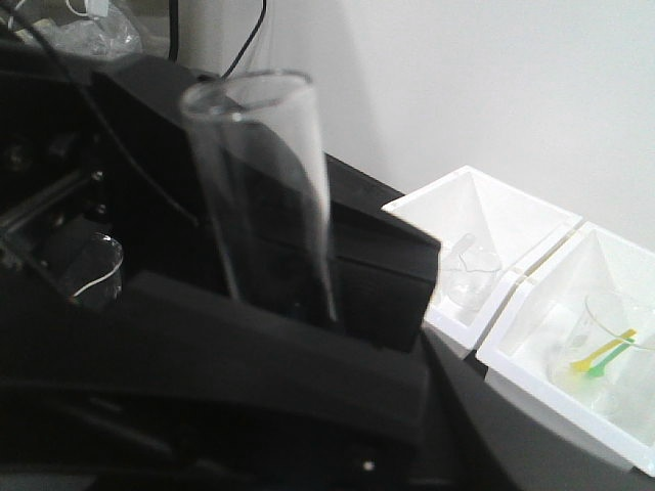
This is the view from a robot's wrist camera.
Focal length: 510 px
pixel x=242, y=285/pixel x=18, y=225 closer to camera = pixel x=242, y=285
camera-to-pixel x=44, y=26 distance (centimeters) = 74.2
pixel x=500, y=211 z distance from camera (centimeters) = 64.9
